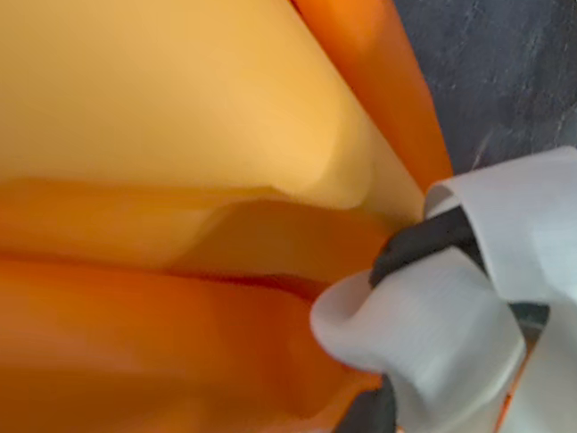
Question: Of the two, pixel [392, 398] and pixel [348, 229], which is closest to the camera?
Answer: pixel [392, 398]

Question: Guess how far pixel [514, 428] is from the lens. Measure in mm. A rough figure will do.
Answer: 99 millimetres

Question: What depth does the camera see the ribbon near [556, 231] at in mm? A rough figure will do.
Answer: 89 millimetres

Question: Is the camera more than 40 millimetres away from pixel [145, 344]? Reply YES or NO.
Answer: YES

Question: How far does the camera sit from pixel [53, 294] in mm? A rough figure will do.
Answer: 98 millimetres

Question: Between pixel [145, 344] and the ribbon near [556, 231], how far is it in mm? A rough figure will do.
Answer: 62 millimetres

